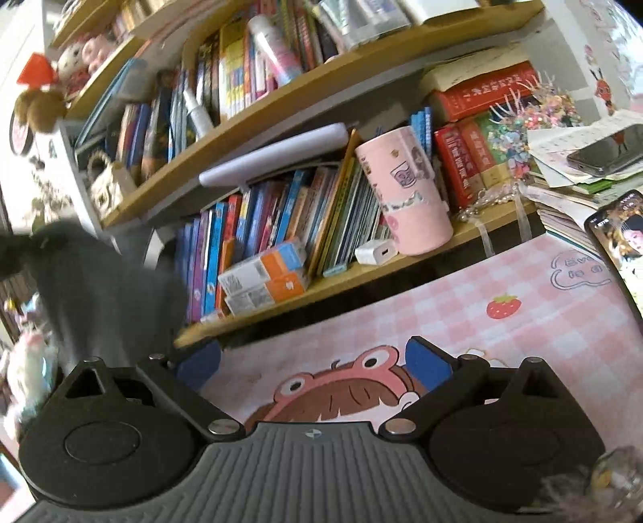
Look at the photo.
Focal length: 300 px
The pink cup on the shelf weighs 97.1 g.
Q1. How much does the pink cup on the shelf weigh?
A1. 97.1 g

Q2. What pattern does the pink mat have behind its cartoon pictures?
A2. It has a pink and white checked pattern.

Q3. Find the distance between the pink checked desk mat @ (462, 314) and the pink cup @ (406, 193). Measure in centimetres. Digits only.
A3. 15.6

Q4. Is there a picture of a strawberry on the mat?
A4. Yes, a red strawberry is printed on the mat.

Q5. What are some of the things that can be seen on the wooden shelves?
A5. Books, a pink cup, small boxes, a white roll

